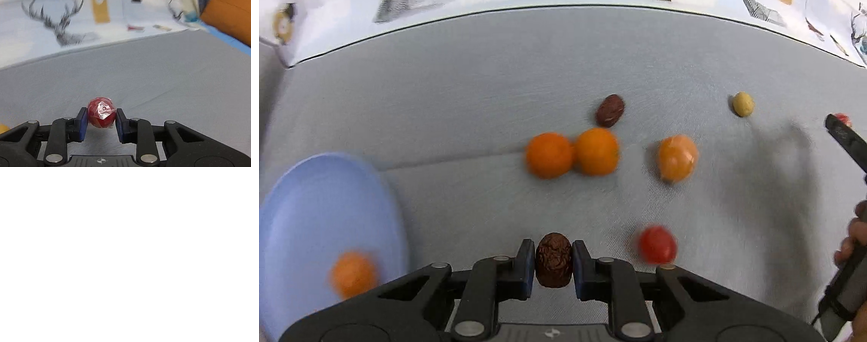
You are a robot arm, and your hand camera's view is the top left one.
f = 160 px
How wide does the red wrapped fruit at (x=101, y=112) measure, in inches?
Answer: 0.9 inches wide.
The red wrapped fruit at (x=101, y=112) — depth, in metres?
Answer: 0.126 metres.
